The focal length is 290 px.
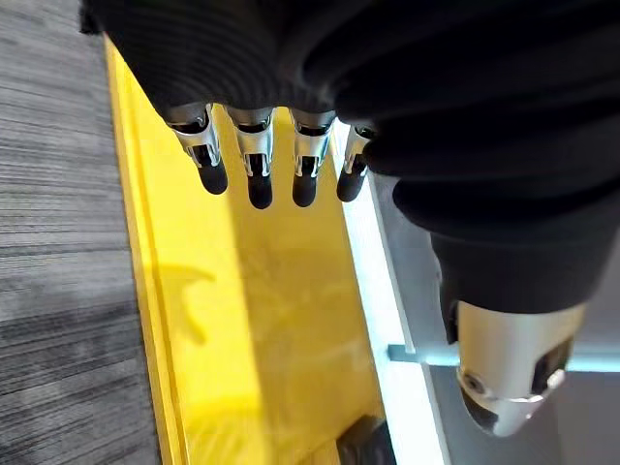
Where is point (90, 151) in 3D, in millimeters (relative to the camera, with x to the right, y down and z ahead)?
(-398, -161, 514)

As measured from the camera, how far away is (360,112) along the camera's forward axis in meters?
0.066

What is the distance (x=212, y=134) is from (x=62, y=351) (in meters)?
0.509

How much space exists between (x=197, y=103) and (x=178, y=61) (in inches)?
0.69

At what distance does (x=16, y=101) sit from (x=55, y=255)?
255 millimetres

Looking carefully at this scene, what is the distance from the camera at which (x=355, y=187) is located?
0.556 ft

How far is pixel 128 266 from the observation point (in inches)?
20.45

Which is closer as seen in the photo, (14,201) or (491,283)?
(491,283)

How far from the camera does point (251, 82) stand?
0.075 metres

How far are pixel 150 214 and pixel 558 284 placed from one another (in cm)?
58.0

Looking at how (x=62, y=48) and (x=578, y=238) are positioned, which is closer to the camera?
(x=578, y=238)

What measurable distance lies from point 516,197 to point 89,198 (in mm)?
622

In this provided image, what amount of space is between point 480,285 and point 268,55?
73 millimetres

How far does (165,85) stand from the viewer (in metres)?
0.076

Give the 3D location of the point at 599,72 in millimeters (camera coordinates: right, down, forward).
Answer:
(41, -25, 42)

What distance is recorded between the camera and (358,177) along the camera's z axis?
0.162m

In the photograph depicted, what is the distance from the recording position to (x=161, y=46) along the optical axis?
0.064 m

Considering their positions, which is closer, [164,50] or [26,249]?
[164,50]

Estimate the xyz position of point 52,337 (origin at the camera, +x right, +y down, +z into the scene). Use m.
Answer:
(-0.399, 0.142, 0.440)

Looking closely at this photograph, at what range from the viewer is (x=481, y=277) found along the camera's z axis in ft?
0.235

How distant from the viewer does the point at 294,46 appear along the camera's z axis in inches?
2.37
